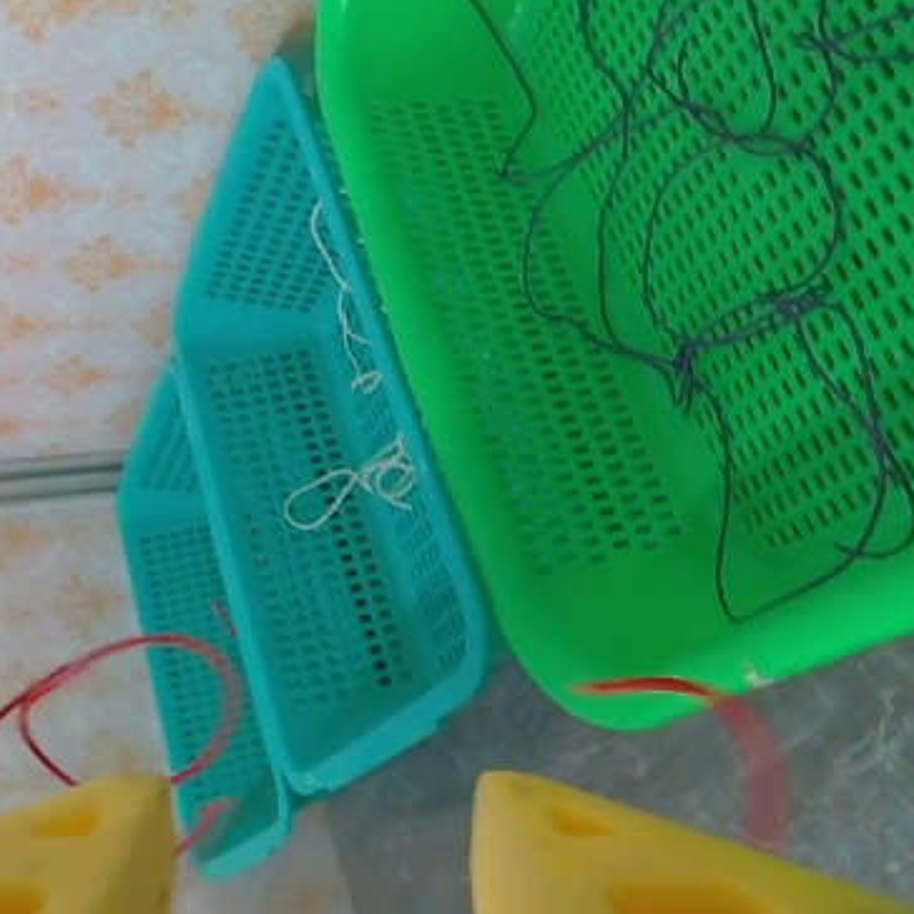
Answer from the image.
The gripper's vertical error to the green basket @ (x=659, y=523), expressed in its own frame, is 13.1 centimetres down.
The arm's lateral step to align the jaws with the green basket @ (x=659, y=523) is 13.7 centimetres to the right.
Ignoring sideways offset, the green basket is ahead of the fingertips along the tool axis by 27.7 centimetres.
